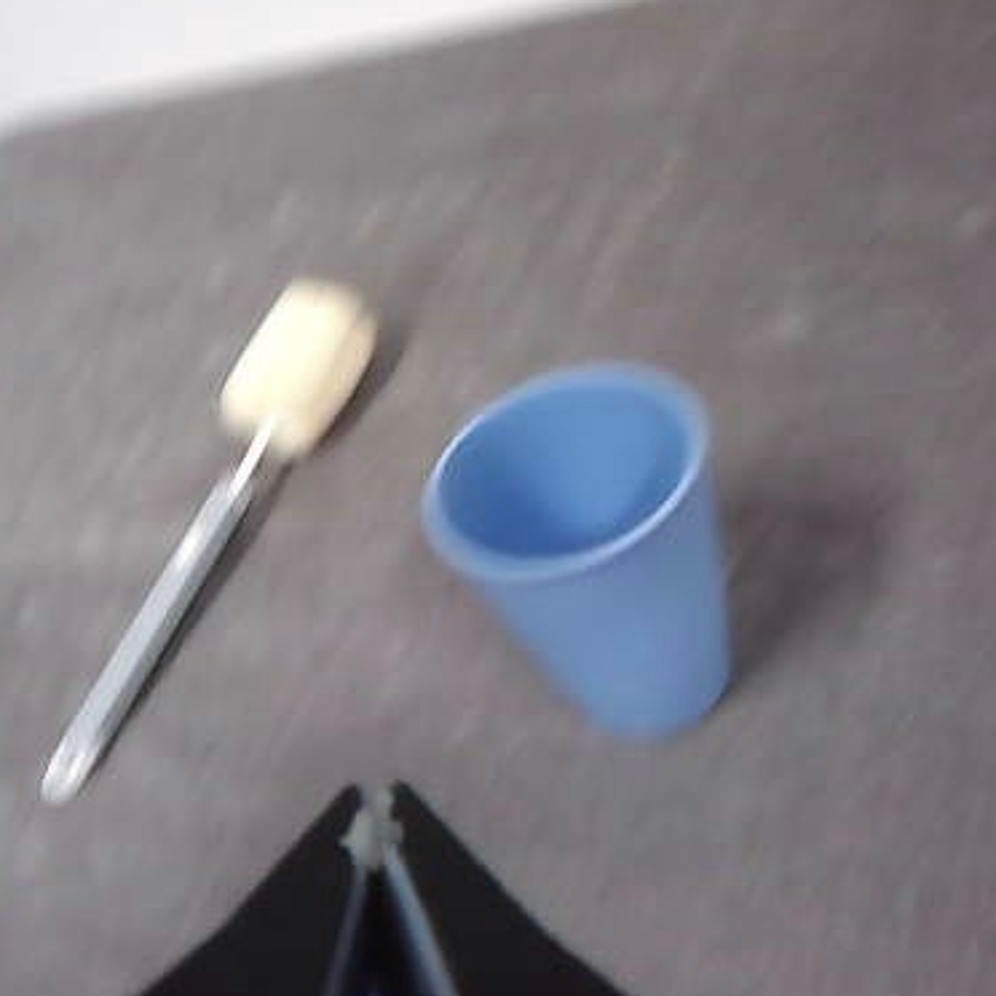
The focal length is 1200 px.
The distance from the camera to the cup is 40 centimeters.
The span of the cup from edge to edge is 8 centimeters.
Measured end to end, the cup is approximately 11 centimeters.
